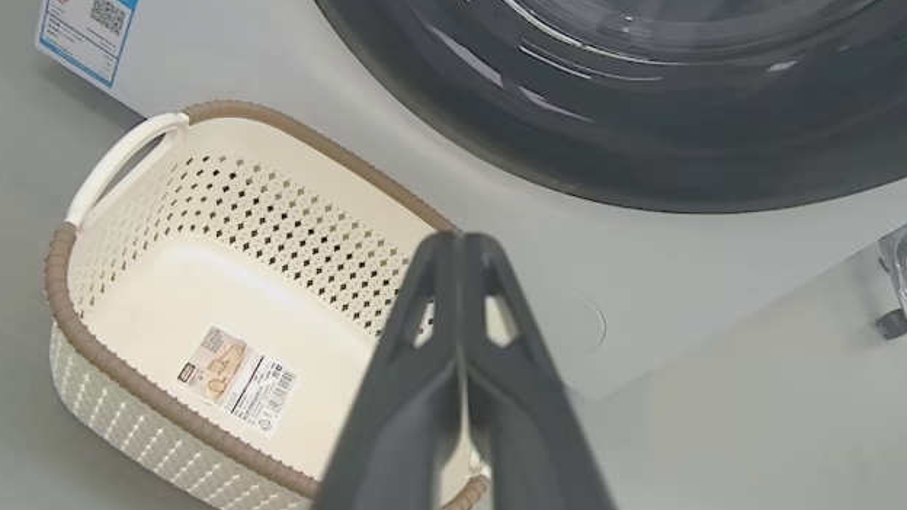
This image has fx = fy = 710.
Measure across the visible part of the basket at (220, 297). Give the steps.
True size ≈ 23.1 cm
Endpoints: (138, 460), (306, 127)
Size in pixels = √((306 − 138)² + (460 − 127)²) = 373 px
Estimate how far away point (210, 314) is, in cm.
49.9
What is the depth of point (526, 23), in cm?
42.3
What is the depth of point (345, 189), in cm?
51.2
